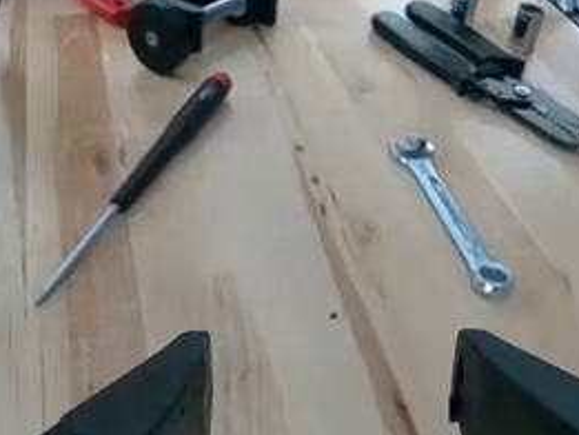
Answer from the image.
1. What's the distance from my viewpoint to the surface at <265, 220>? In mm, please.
I'd estimate 326 millimetres.
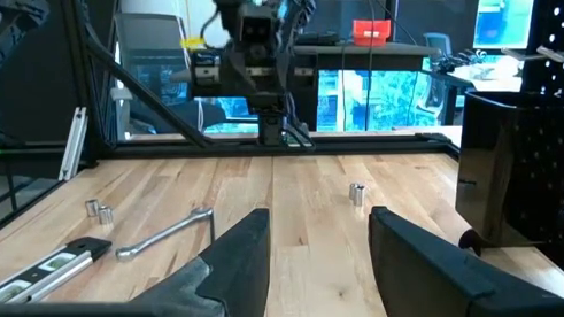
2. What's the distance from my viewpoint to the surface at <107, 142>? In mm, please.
I'd estimate 762 millimetres.
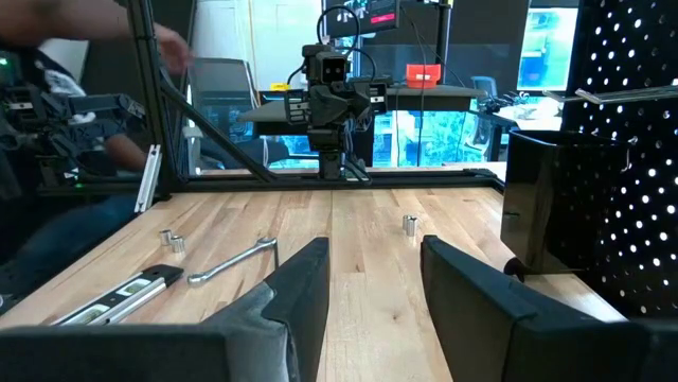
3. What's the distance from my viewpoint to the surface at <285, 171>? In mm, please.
I'd estimate 865 millimetres.
